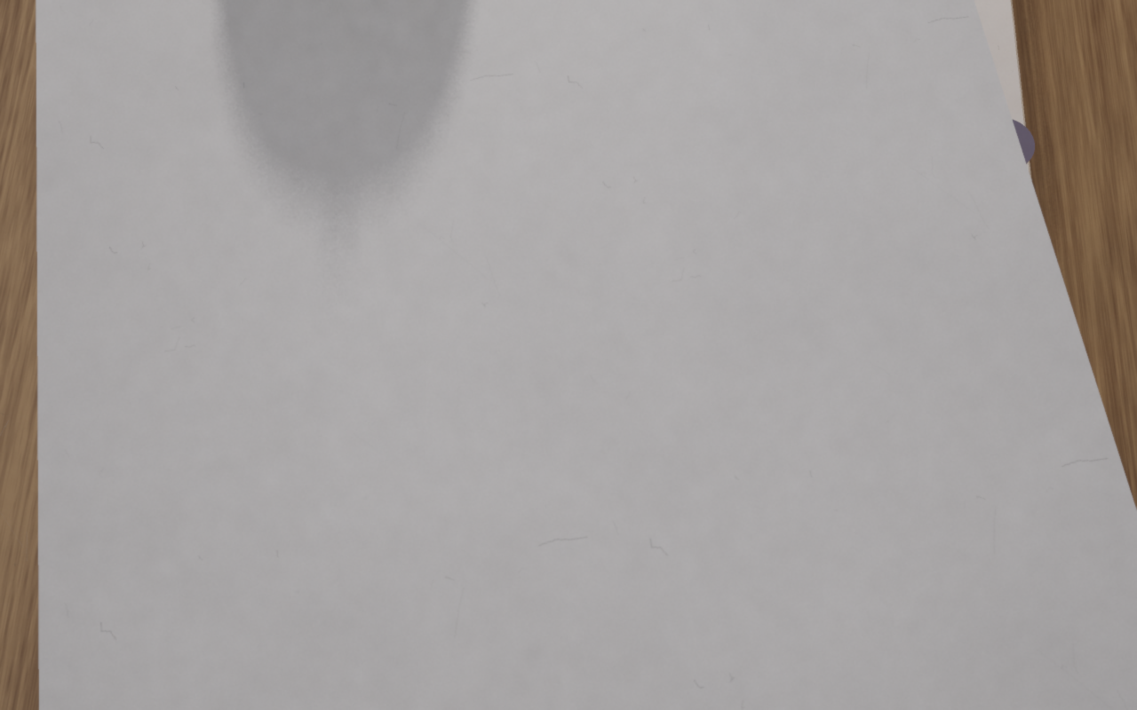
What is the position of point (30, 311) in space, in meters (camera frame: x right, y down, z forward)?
(-0.654, -0.052, 1.419)

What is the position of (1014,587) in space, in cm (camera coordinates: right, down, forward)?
(10.7, 5.6, 27.9)

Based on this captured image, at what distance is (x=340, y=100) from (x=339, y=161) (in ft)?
0.062

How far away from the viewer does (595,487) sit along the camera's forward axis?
0.286 meters

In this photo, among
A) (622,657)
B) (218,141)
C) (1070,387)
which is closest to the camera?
(622,657)

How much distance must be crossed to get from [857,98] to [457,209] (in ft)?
0.379

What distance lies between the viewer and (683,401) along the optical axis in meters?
0.294

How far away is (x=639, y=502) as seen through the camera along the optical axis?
285mm

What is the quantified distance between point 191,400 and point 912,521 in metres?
0.181

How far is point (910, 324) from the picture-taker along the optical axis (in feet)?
0.989

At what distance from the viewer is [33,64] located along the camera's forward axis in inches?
60.40

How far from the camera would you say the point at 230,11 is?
0.331m

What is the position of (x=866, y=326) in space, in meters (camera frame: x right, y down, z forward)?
(0.077, -0.007, 0.301)

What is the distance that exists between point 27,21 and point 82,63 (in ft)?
4.631

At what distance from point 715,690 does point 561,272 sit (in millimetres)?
111

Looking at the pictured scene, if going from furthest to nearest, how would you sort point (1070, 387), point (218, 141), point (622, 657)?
point (218, 141) > point (1070, 387) > point (622, 657)

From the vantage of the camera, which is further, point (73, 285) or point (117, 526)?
point (73, 285)

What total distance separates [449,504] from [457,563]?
1.4 cm

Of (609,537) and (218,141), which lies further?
(218,141)

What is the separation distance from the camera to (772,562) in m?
0.281

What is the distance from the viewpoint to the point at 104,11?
1.083ft

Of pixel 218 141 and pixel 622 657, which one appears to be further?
pixel 218 141

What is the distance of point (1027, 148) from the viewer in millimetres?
607
